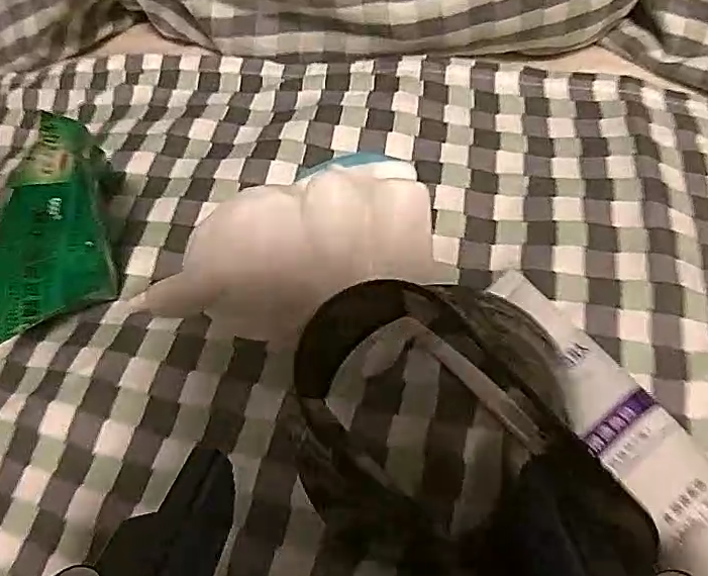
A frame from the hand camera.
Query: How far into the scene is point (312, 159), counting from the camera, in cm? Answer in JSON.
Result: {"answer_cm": 20.8}
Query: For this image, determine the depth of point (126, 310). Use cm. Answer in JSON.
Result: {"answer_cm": 18.0}
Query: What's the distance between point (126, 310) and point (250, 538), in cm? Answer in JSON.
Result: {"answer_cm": 8.2}
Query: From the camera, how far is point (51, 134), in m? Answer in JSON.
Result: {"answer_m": 0.139}
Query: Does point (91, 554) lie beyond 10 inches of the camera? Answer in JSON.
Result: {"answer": false}
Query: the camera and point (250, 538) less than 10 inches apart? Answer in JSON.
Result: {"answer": true}
